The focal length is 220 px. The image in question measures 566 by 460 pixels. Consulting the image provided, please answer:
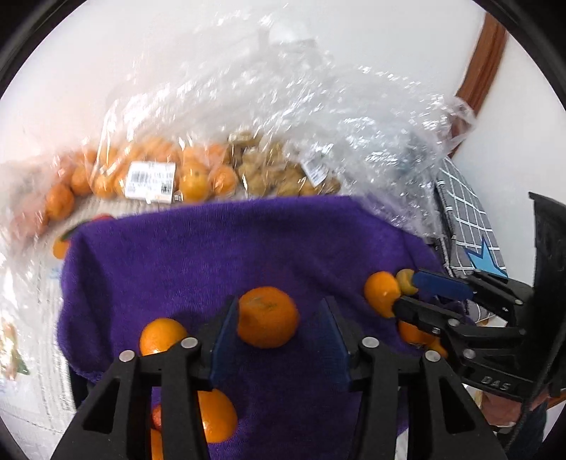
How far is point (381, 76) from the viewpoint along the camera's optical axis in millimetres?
144

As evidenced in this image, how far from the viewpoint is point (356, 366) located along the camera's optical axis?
7.0 cm

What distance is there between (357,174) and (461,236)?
218 millimetres

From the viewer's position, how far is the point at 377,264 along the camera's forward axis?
0.212 m

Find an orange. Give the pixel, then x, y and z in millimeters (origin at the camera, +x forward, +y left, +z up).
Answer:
(380,294), at (166, -84, -40)

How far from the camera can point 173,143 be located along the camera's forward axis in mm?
194

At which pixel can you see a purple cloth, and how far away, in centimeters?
(219, 255), 17.6 centimeters

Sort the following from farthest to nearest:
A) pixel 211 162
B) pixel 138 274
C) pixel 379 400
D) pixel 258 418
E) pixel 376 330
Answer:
pixel 211 162 > pixel 376 330 > pixel 138 274 > pixel 258 418 > pixel 379 400

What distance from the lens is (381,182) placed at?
228 mm

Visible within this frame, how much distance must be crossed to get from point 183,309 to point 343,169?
7.96 inches

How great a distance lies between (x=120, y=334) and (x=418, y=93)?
310 millimetres

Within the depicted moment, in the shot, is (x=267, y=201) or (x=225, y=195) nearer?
(x=267, y=201)

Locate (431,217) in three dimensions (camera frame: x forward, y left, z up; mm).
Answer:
(219, -187, 35)

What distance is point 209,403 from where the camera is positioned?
0.304 feet

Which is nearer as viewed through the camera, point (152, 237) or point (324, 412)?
point (324, 412)

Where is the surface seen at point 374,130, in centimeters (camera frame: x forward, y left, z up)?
(20.8, -10.9, 13.3)

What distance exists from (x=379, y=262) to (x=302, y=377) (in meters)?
0.141

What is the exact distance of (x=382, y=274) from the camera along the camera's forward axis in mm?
174

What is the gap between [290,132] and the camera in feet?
0.699
